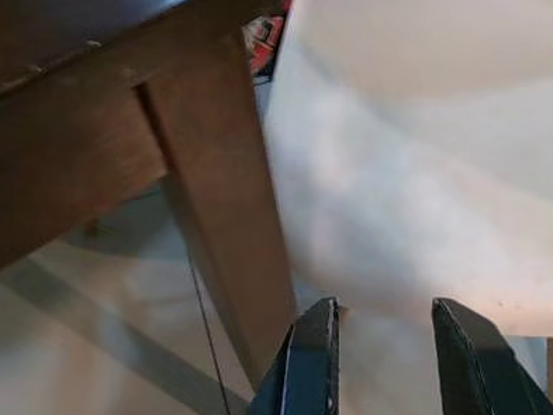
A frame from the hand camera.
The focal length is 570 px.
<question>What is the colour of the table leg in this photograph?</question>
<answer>Brown</answer>
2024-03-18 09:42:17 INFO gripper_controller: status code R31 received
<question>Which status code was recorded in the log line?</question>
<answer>The recorded status code was R31.</answer>
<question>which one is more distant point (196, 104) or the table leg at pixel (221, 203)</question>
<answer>The table leg at pixel (221, 203).</answer>
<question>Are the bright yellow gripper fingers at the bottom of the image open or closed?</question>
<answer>The gripper fingers are open, but they are black rather than bright yellow.</answer>
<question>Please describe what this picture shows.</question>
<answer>The picture shows two open black gripper fingers at the bottom, a brown wooden table leg on the left, and a large, smooth white surface on the right, with a pale floor below.</answer>
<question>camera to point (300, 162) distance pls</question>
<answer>About 53.4 cm.</answer>
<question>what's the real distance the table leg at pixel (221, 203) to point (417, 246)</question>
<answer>About 27.4 cm.</answer>
